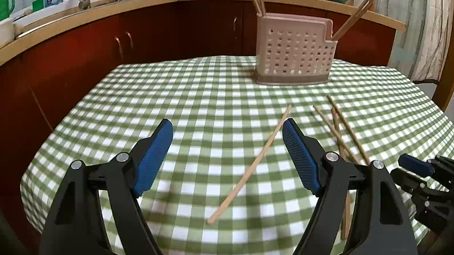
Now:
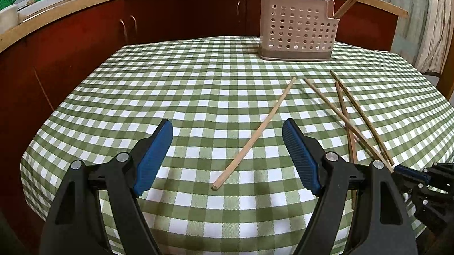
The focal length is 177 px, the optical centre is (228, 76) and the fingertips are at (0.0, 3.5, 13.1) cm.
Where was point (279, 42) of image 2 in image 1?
[275, 67]
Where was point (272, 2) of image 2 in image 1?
[269, 27]
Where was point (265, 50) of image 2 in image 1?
[261, 75]
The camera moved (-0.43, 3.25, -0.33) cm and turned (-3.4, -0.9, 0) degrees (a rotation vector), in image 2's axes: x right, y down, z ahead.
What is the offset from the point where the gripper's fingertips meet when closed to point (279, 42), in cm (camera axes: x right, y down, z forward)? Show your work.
Same point in image 1: (275, 67)
Lens distortion: too large to triangulate
Depth by eye ≈ 35.4 cm
Right of the camera ≈ 10.6 cm
Down from the camera ≈ -7.1 cm
Offset = (right, down, depth) - fingertips = (10.6, -7.1, 35.4) - (0.0, 3.5, 13.1) = (10.6, -10.6, 22.3) cm
Between the fingers? no
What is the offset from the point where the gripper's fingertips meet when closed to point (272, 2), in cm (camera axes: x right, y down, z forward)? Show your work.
Same point in image 1: (269, 27)
Lens distortion: too large to triangulate
Depth by eye ≈ 31.3 cm
Right of the camera ≈ 8.6 cm
Down from the camera ≈ -14.3 cm
Offset = (right, down, depth) - fingertips = (8.6, -14.3, 31.3) - (0.0, 3.5, 13.1) = (8.6, -17.8, 18.2) cm
Between the fingers? no
